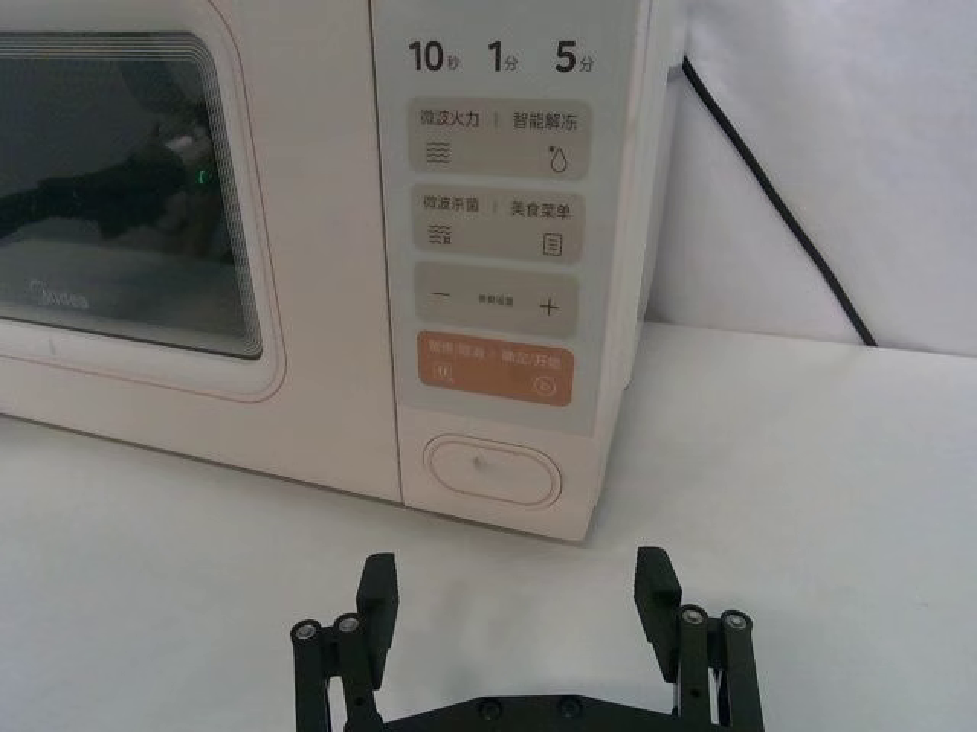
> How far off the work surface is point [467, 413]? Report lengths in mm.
71
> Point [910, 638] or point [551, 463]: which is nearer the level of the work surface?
point [910, 638]
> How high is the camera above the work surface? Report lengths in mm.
193
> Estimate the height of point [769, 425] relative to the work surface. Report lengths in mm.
0
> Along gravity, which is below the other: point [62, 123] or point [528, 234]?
point [528, 234]
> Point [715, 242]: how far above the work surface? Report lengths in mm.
67
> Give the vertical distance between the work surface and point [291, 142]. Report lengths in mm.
167
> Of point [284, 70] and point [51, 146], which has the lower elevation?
point [51, 146]
